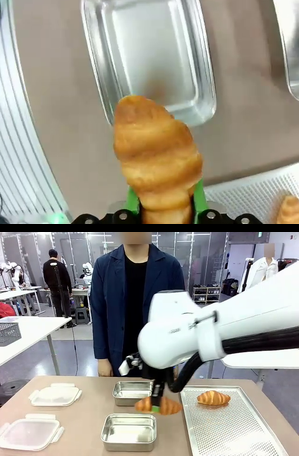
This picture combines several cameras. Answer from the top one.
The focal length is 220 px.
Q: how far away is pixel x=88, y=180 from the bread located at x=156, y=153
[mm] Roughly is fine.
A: 260 millimetres
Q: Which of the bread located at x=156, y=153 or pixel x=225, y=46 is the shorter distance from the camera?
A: The bread located at x=156, y=153
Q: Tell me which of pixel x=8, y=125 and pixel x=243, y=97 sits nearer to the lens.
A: Pixel x=243, y=97
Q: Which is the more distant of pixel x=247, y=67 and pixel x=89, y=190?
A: Pixel x=89, y=190
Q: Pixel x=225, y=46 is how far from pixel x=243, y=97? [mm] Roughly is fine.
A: 77 millimetres
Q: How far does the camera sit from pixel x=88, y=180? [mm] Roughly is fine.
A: 329 millimetres
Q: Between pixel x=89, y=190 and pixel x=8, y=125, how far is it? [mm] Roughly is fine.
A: 298 millimetres
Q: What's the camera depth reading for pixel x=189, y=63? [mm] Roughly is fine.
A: 277 millimetres
